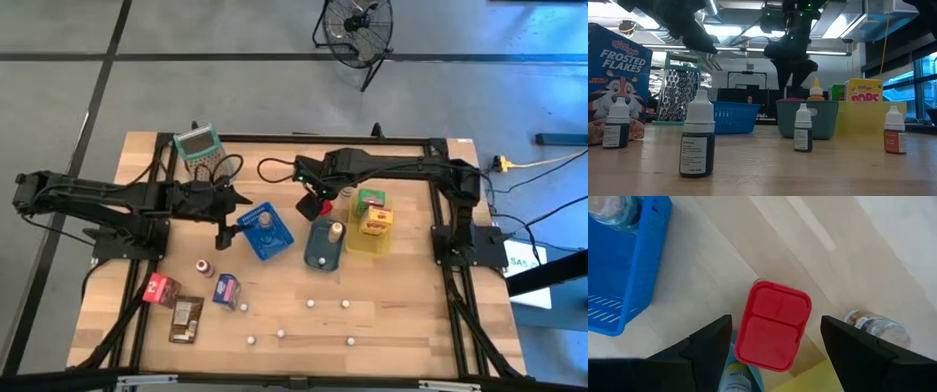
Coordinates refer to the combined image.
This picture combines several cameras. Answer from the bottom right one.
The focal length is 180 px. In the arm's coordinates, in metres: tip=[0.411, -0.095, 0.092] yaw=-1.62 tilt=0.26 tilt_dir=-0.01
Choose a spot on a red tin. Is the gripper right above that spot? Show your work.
Red tin: pixel (772, 327)
Where the gripper would land: (776, 315)
Error right in the image ~ -0.003 m
Error up in the image ~ -0.008 m
Image right, in the arm's axes = (cos(yaw), sin(yaw)) = (cos(-1.62), sin(-1.62)) = (-0.049, -0.999)
Image up, in the arm's axes = (-sin(yaw), cos(yaw)) = (0.999, -0.049)
Move = error right * image right + error up * image up = -0.003 * (-0.049, -0.999) + (-0.008) * (0.999, -0.049) = (-0.008, 0.003) m
Goal = tip + move = (0.411, -0.095) + (-0.008, 0.003) = (0.403, -0.092) m
Length of the move = sqrt((-0.008)**2 + 0.003**2) = 0.009 m
Lined up (within 0.02 m)? 0.009 < 0.02, so yes
